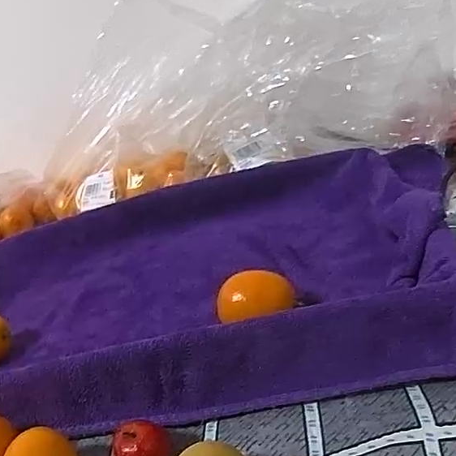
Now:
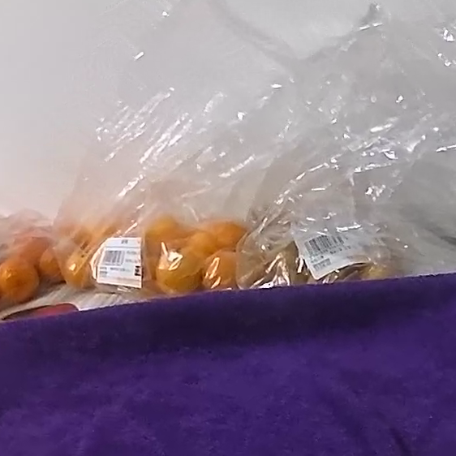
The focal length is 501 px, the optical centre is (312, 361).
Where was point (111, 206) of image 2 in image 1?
[86, 154]
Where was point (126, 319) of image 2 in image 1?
[106, 215]
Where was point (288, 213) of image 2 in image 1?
[218, 132]
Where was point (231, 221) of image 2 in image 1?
[179, 150]
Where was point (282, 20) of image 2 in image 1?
out of view
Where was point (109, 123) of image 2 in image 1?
[81, 90]
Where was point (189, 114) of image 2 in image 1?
[142, 75]
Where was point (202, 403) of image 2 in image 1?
[161, 257]
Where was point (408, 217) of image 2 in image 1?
[303, 119]
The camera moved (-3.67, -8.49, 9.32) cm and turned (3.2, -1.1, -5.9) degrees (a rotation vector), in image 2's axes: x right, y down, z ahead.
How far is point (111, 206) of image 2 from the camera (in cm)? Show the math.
In image 1: (86, 154)
Lens distortion: too large to triangulate
Depth by eye ≈ 35.9 cm
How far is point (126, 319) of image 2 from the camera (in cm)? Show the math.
In image 1: (106, 215)
Lens distortion: too large to triangulate
Depth by eye ≈ 26.9 cm
